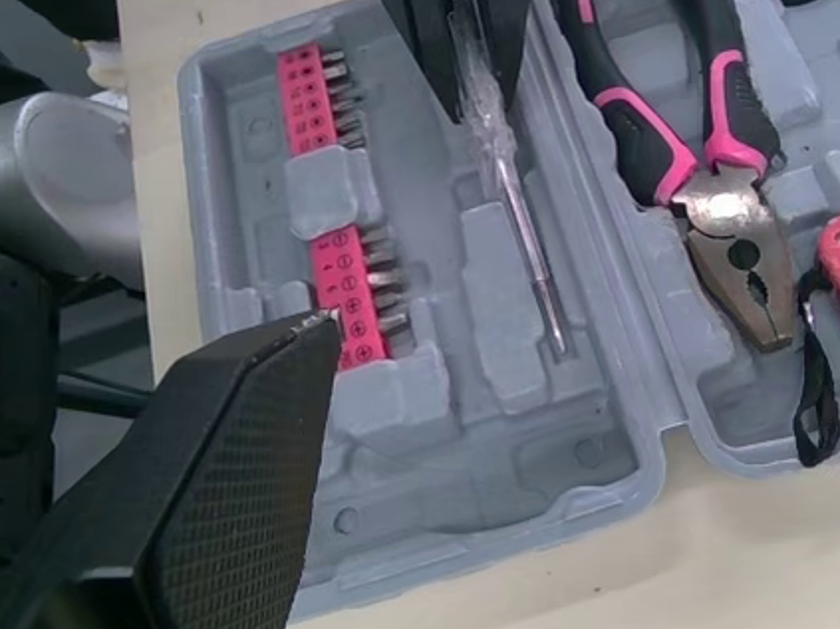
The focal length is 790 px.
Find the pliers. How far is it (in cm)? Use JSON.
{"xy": [737, 245], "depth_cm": 22.8}
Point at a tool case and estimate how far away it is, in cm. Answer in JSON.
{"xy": [477, 449], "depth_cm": 22.1}
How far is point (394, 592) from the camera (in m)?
0.20
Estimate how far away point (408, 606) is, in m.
0.21
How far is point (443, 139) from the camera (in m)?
0.27
